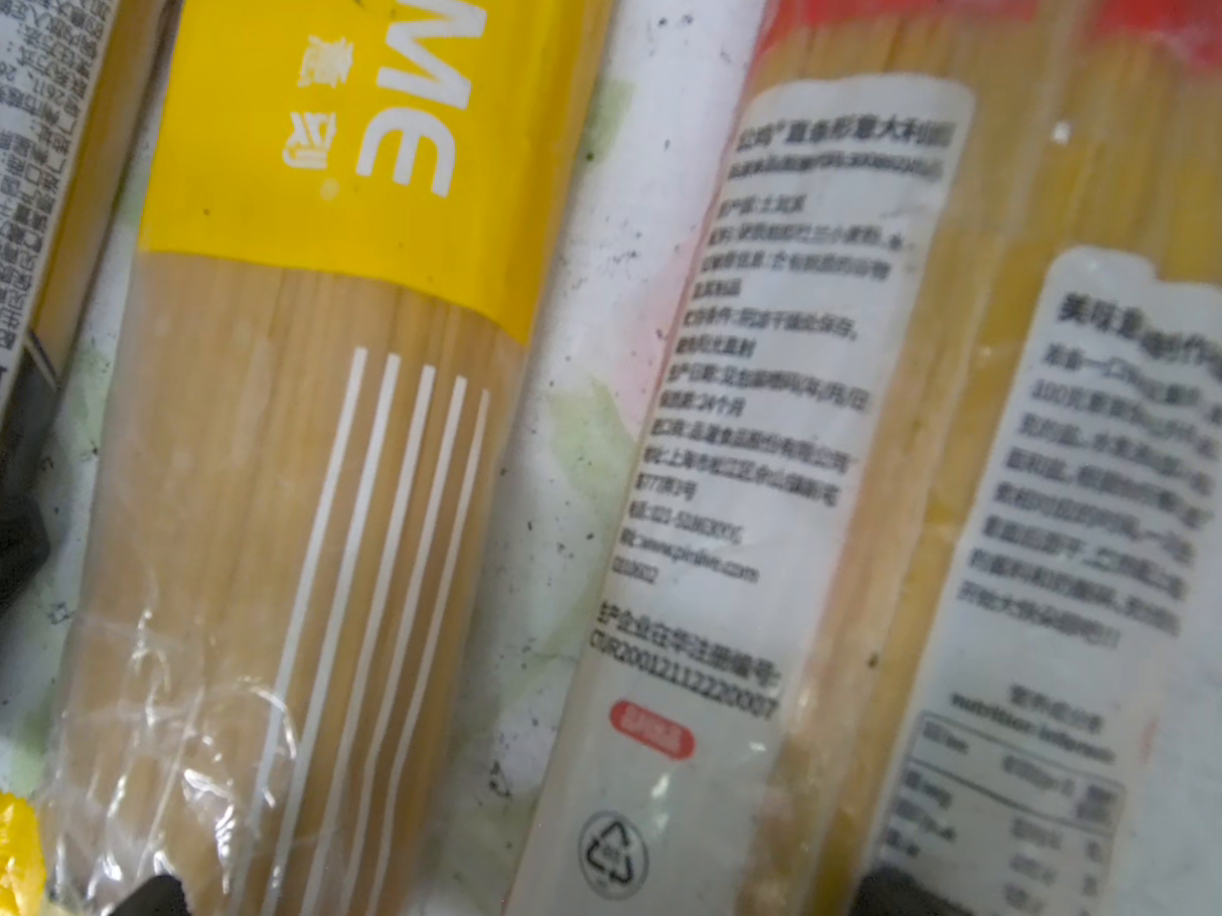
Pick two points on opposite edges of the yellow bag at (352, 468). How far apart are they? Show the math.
Physical span: about 6.8 cm
Edges: (106, 415), (490, 498)
Span in pixels = sqrt((490 - 106)^2 + (498 - 415)^2) = 393 px
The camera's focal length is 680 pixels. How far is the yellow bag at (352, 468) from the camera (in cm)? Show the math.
Distance = focal length * physical span / span in pixels = 680 * 6.8 / 393 = 11.8 cm
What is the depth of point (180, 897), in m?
0.091
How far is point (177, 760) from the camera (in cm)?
10.4
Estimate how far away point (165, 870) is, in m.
0.103
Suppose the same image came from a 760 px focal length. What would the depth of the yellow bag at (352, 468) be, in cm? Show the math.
Distance = focal length * physical span / span in pixels = 760 * 6.8 / 393 = 13.2 cm
